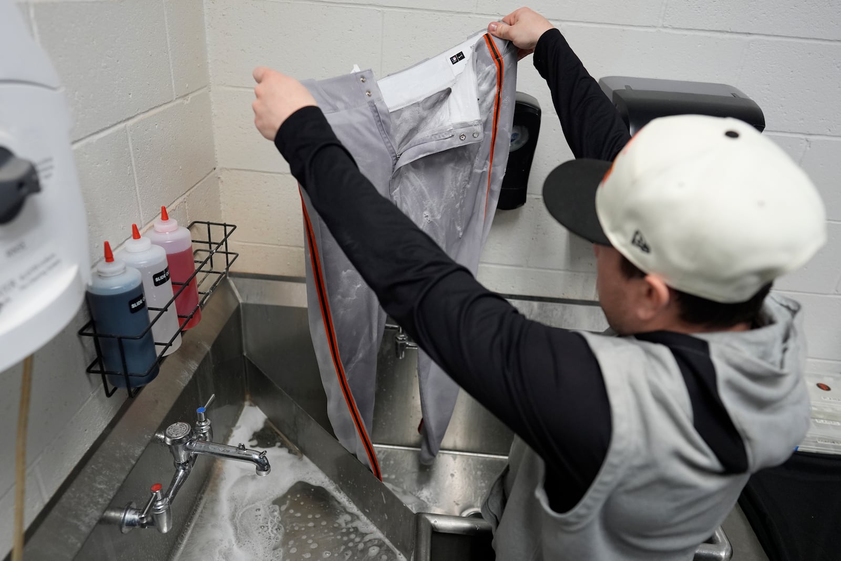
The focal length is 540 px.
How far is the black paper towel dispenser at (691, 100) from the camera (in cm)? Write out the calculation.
Opposite edges: (615, 107), (759, 107)
Actual size ≈ 29.2 cm
Size in pixels = 759 - 615 = 144 px
Depth = focal length × actual size / size in pixels = 540 × 29.2 / 144 = 109.5 cm
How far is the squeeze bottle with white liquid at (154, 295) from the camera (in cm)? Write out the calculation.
Opposite edges: (132, 227), (180, 345)
Actual size ≈ 21.0 cm
Size in pixels = √((180 - 132)² + (345 - 227)²) = 127 px
Depth = focal length × actual size / size in pixels = 540 × 21.0 / 127 = 89.3 cm
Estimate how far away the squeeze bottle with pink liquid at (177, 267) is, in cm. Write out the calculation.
Opposite edges: (160, 210), (201, 317)
Actual size ≈ 21.1 cm
Size in pixels = √((201 - 160)² + (317 - 210)²) = 115 px
Depth = focal length × actual size / size in pixels = 540 × 21.1 / 115 = 99.1 cm
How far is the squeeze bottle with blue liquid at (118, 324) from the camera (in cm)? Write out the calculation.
Opposite edges: (105, 241), (134, 388)
Actual size ≈ 22.5 cm
Size in pixels = √((134 - 105)² + (388 - 241)²) = 150 px
Depth = focal length × actual size / size in pixels = 540 × 22.5 / 150 = 81.0 cm
